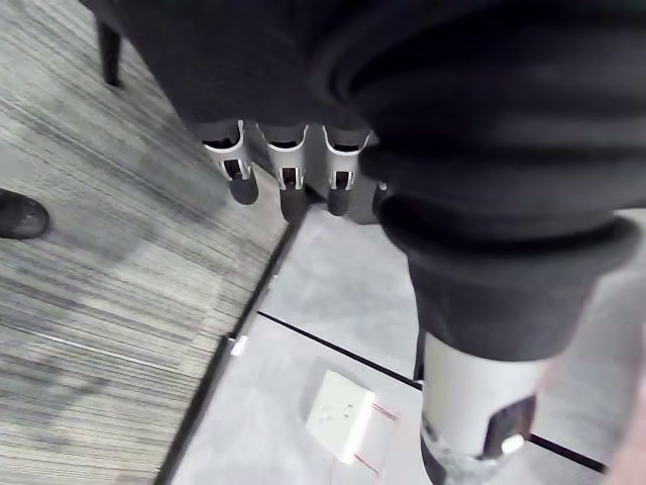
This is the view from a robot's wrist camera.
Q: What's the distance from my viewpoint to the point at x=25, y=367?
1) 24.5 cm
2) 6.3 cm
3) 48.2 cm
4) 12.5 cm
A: 3
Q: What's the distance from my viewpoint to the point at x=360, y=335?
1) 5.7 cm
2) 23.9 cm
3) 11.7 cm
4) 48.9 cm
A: 4
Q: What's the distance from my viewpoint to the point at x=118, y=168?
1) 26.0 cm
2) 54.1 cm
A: 2
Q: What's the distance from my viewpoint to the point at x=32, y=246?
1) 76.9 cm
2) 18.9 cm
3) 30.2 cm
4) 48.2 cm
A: 4
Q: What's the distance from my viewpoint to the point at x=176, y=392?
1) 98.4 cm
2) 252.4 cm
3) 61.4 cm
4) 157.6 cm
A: 3
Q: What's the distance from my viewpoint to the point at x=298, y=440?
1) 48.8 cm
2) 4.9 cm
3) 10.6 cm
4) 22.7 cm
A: 1
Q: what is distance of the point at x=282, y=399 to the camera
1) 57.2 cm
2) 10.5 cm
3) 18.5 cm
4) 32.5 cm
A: 1
